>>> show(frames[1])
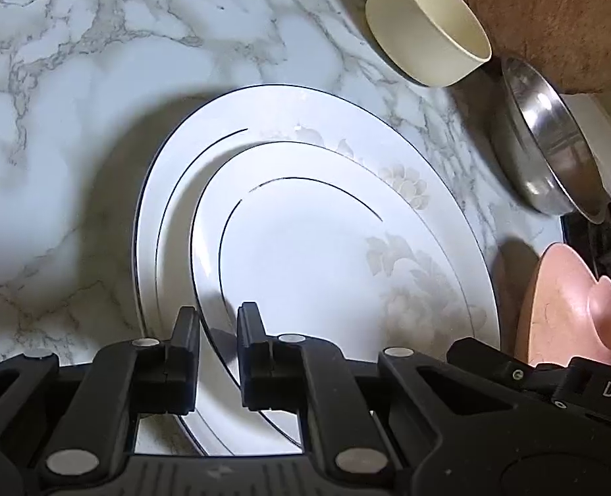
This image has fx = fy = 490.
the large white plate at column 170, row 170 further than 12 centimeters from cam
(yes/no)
yes
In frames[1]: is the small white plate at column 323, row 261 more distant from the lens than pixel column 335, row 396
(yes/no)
yes
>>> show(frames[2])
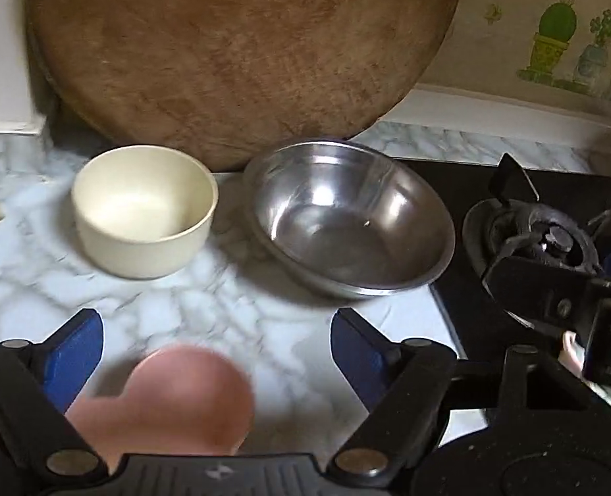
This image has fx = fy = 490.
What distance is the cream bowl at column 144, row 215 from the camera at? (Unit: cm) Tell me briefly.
I'd say 41.3 centimeters.
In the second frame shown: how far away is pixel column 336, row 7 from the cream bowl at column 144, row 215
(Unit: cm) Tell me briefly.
approx 24.6 centimeters
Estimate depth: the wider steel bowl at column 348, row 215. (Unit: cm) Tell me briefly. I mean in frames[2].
The depth is 47.8 centimeters.
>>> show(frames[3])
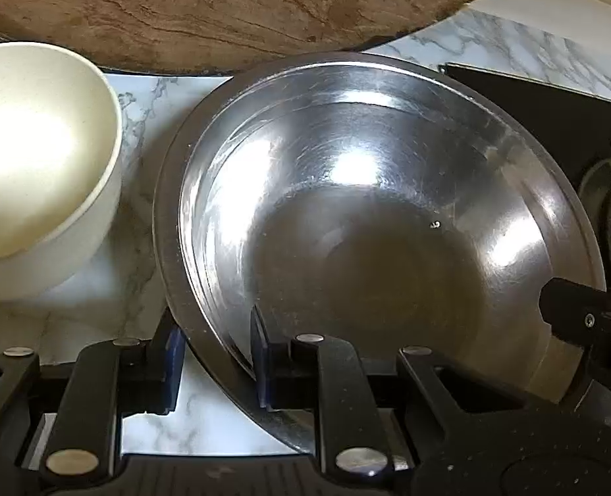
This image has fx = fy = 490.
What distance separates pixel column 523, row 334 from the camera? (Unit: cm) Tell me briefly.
Maybe 18.4 centimeters.
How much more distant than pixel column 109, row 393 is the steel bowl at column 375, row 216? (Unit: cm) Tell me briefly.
I'd say 14.4 centimeters.
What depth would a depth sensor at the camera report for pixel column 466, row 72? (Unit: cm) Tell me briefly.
It's about 32.3 centimeters away.
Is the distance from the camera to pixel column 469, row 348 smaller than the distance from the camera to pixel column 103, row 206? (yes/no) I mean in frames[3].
no
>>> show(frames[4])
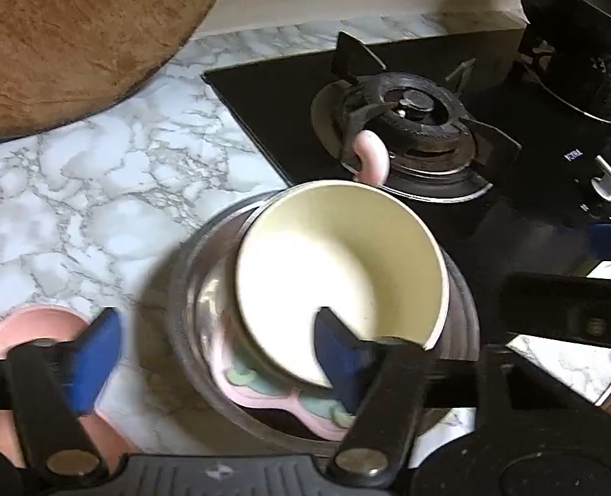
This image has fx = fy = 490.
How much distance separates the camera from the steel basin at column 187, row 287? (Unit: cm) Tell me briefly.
Roughly 26.7 centimeters from the viewpoint.
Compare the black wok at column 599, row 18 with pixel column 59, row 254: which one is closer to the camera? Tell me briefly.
It's pixel column 59, row 254.
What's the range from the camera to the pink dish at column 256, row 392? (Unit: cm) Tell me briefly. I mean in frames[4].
Roughly 24.5 centimeters.
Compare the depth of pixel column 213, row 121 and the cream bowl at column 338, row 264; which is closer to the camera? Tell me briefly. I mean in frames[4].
It's the cream bowl at column 338, row 264.
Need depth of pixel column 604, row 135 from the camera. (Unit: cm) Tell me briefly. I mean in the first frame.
The depth is 66.1 centimeters.
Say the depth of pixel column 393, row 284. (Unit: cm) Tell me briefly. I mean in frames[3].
About 21.1 centimeters.
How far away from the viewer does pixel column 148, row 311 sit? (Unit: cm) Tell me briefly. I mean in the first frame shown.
About 15.0 centimeters from the camera.
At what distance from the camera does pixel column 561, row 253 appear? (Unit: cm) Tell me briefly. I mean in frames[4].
About 42.4 centimeters.
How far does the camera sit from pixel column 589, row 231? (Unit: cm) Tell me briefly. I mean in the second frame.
Roughly 49.9 centimeters from the viewpoint.
